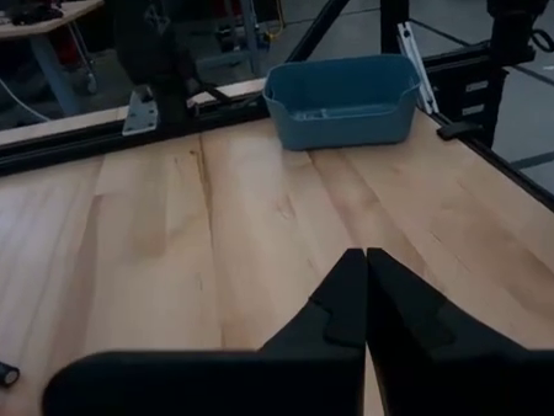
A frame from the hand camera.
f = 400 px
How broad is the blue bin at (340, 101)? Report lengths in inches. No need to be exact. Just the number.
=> 7
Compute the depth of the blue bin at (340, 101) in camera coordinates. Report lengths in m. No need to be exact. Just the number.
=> 0.61
